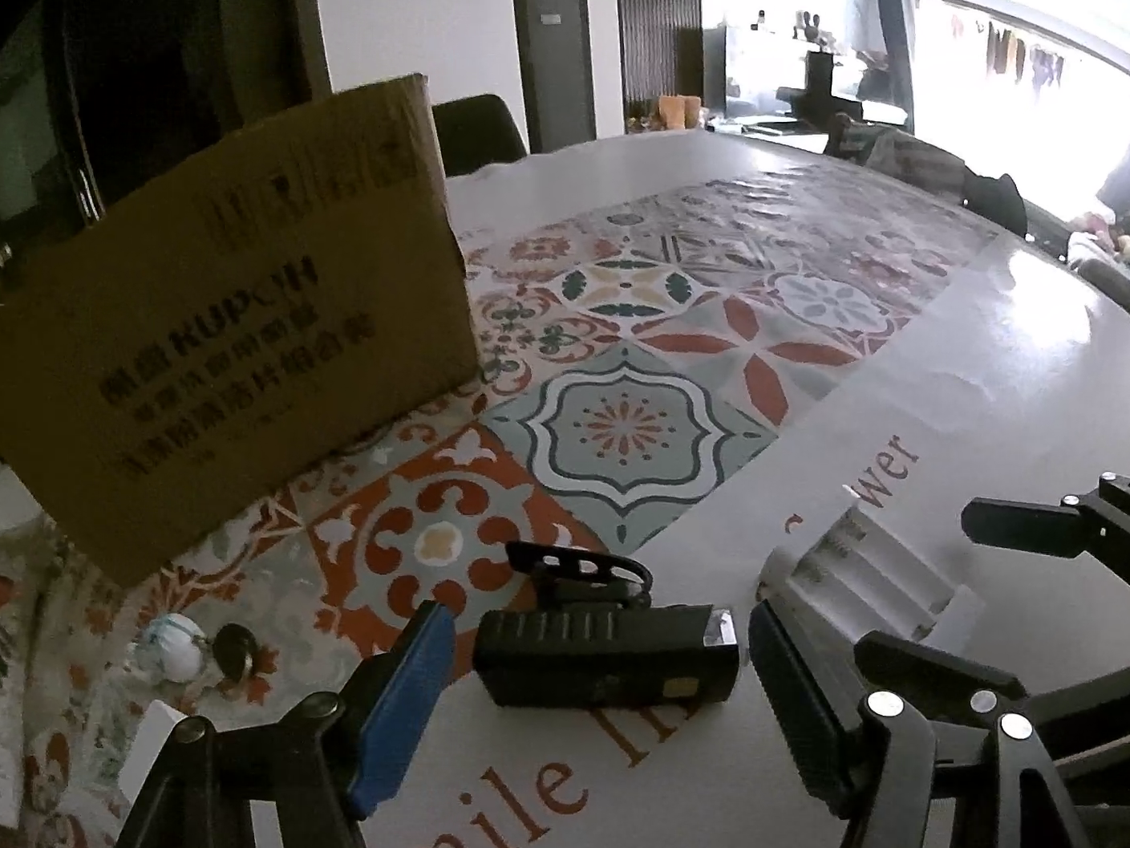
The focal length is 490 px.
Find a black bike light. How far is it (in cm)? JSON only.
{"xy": [607, 656], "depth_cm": 11.9}
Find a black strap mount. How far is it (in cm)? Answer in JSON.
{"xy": [583, 567], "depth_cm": 15.1}
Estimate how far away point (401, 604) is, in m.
0.159
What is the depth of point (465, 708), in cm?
13.5
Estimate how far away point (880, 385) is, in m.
0.225
